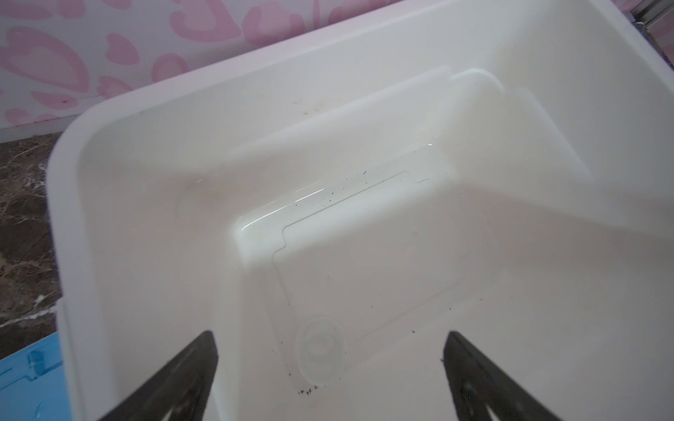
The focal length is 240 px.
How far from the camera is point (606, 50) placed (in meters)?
0.154

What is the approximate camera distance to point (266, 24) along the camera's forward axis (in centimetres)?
28.1

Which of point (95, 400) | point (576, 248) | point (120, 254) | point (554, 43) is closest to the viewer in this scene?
point (95, 400)

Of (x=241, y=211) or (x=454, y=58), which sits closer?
(x=454, y=58)

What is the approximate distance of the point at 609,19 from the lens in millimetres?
148

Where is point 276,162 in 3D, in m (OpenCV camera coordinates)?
(-0.046, -0.039, 0.209)

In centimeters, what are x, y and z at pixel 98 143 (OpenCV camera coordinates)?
(-10.9, -3.0, 11.2)

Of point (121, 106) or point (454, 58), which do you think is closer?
point (121, 106)

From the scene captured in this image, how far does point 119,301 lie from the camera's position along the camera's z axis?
0.100m

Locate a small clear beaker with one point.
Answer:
(320, 346)

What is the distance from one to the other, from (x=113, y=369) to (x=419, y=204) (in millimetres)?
284

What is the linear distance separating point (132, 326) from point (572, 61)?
305 mm

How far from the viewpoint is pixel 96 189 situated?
0.109m

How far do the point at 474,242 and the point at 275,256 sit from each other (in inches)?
9.19

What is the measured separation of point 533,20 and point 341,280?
26.4 cm

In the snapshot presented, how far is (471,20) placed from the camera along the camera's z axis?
0.537ft

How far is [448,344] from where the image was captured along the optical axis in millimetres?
92

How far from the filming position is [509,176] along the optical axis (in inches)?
9.43
